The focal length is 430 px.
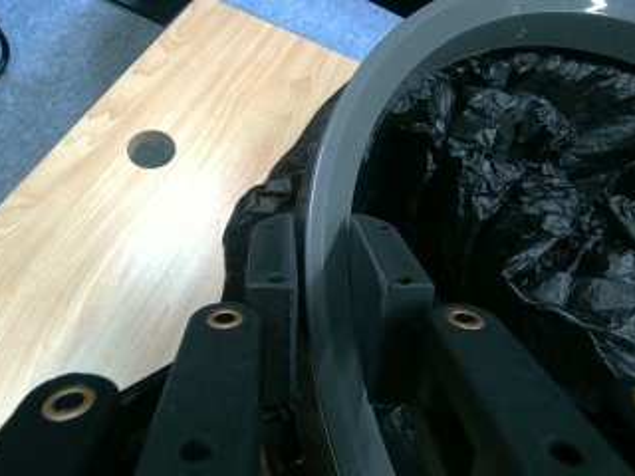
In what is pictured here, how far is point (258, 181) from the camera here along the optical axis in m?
0.45

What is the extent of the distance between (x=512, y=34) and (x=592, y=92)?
0.174 feet

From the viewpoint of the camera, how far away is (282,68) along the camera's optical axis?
1.752ft

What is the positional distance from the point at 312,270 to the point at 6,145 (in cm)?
128.8

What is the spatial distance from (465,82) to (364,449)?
0.14m

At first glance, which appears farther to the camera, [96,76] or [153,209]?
[96,76]

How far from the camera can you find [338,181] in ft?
0.35

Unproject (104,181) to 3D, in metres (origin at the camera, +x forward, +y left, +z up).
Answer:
(0.418, 0.216, 0.057)

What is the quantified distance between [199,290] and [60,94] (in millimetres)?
1093

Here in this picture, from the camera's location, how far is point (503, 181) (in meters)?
0.15

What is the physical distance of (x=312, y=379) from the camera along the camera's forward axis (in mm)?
91

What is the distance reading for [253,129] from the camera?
19.04 inches

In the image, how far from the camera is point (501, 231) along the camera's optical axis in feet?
0.50

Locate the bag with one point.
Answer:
(558, 167)

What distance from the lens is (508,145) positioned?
0.547ft

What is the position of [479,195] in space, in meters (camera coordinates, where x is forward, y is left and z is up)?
(0.153, -0.055, 0.015)

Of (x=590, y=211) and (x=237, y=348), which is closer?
(x=237, y=348)

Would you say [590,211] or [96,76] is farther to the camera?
[96,76]
